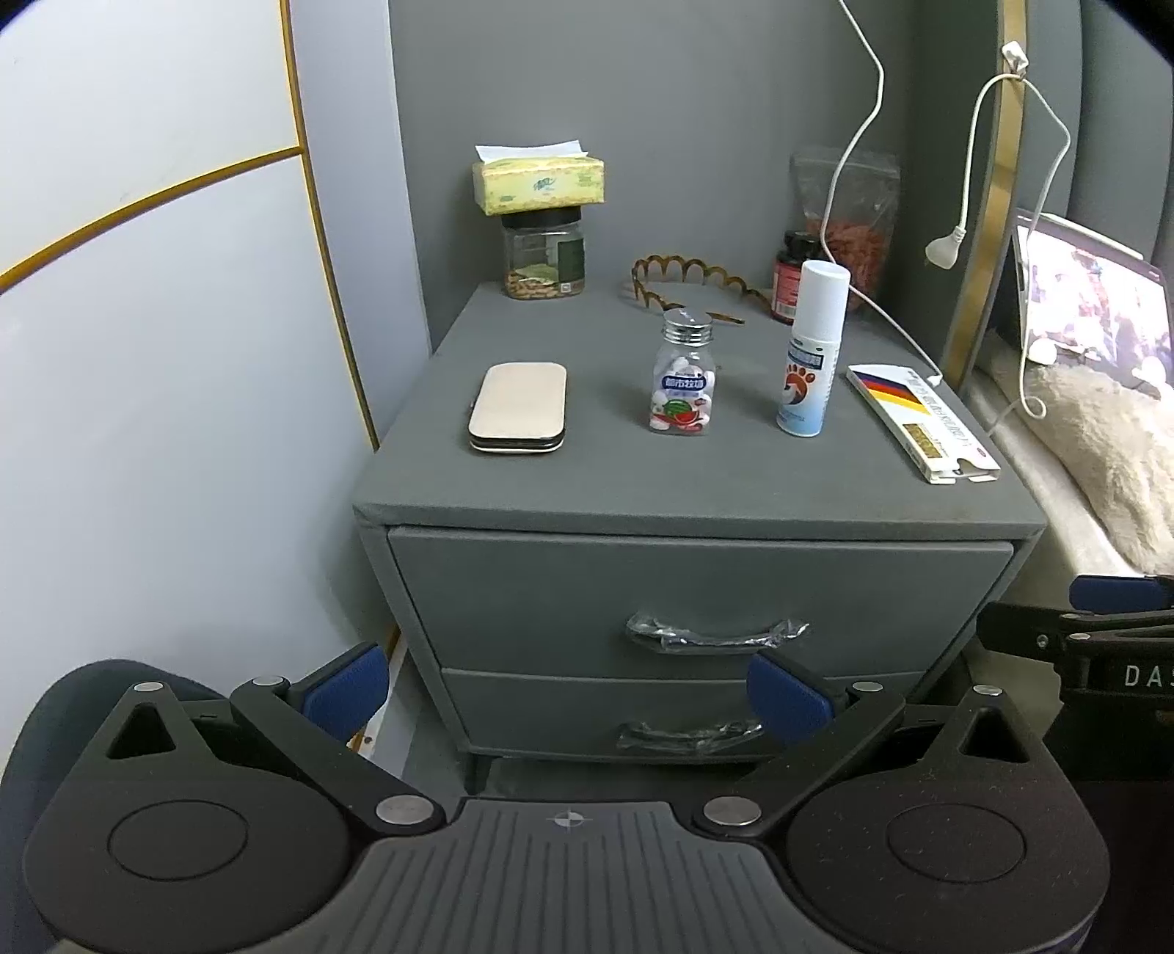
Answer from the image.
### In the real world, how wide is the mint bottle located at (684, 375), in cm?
4.3 cm

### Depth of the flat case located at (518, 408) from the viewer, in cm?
39.1 cm

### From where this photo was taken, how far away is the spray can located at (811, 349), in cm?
32.2 cm

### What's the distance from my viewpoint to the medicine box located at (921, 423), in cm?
36.6 cm

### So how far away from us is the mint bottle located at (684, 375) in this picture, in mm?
350 mm

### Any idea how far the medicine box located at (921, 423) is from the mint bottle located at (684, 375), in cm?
20.5 cm

